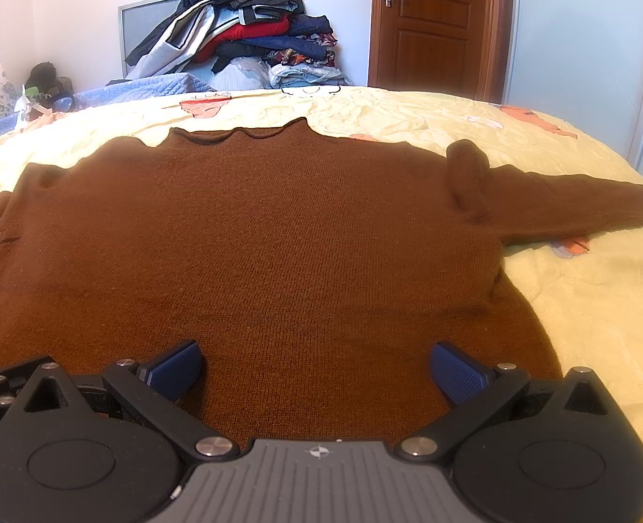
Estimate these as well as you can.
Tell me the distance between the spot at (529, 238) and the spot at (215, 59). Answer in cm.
about 186.8 centimetres
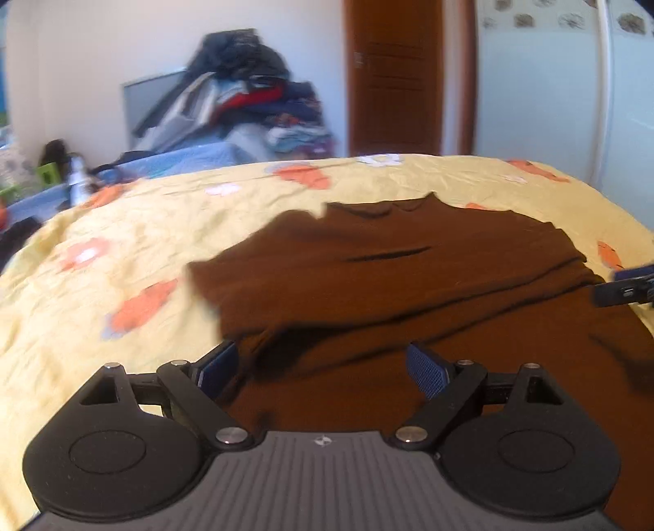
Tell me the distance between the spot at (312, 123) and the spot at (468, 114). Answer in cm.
about 101.5 centimetres
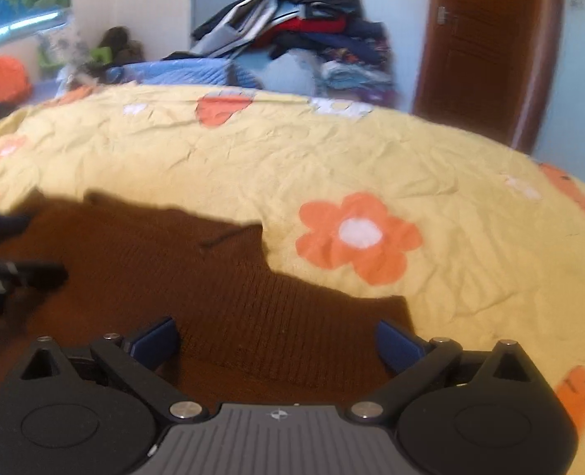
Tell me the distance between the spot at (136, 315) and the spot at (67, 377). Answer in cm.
about 8.5 centimetres
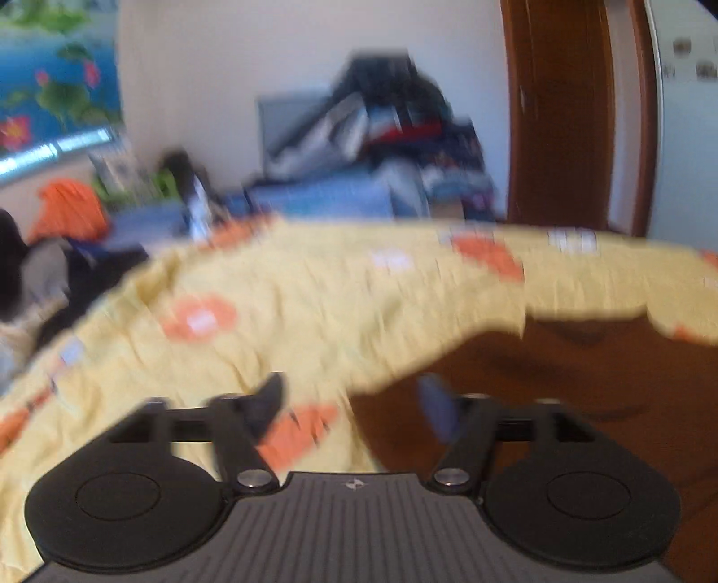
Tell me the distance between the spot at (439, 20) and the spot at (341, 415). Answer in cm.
about 235.1 centimetres
